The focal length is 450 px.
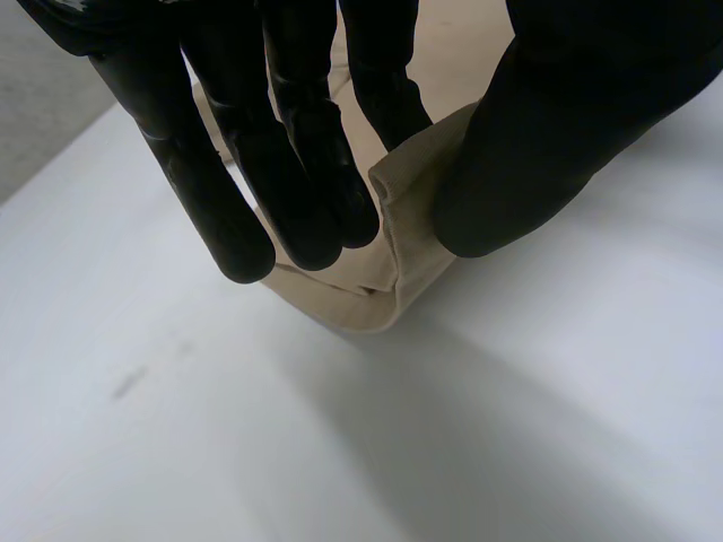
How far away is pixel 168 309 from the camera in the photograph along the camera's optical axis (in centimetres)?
41.2

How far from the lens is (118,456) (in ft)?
1.150

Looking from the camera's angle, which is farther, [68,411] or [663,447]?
[68,411]

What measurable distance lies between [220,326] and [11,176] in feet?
1.781

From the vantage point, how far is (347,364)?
1.069 ft

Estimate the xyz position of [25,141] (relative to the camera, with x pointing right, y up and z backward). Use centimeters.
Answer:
(-51.3, 20.3, -66.9)

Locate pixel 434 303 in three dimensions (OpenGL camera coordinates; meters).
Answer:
(0.053, -0.021, -0.325)

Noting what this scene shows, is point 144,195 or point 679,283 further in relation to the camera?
point 144,195

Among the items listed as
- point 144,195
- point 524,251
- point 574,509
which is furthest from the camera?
point 144,195

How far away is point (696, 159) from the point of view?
0.315 metres

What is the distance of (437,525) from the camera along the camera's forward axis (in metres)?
0.259

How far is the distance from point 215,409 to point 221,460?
40mm

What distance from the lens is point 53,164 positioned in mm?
678

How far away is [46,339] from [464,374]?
1.337 feet

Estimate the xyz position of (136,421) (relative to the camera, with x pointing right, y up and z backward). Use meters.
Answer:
(-0.186, -0.121, -0.362)

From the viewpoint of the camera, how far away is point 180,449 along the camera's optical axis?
1.105 feet

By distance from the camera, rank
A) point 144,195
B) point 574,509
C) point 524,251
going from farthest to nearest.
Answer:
point 144,195 > point 524,251 > point 574,509

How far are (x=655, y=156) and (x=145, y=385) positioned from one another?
0.446 m

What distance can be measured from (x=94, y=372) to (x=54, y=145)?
1.574 ft

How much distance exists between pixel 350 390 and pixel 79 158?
57.9 centimetres

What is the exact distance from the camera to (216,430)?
336 mm

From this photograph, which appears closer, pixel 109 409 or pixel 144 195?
pixel 109 409

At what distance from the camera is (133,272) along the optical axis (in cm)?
44.8
